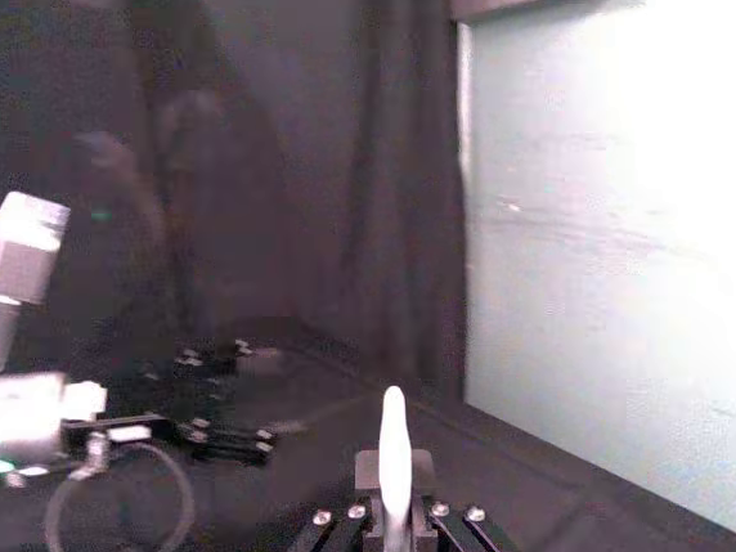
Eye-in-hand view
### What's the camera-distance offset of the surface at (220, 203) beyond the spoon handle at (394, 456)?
about 643 mm

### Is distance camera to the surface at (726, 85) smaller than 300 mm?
no

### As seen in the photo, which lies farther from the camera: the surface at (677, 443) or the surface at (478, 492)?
the surface at (677, 443)

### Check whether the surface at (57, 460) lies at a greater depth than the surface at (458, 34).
no

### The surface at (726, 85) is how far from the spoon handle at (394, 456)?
about 656 mm

